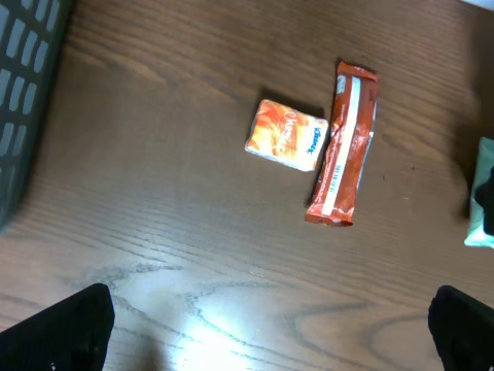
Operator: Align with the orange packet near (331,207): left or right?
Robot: right
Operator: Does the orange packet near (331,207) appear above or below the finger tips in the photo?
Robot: above
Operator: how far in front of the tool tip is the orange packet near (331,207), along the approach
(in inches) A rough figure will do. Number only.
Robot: 9
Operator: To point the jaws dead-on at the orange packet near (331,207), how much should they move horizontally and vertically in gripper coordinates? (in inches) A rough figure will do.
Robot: right 3 and down 4
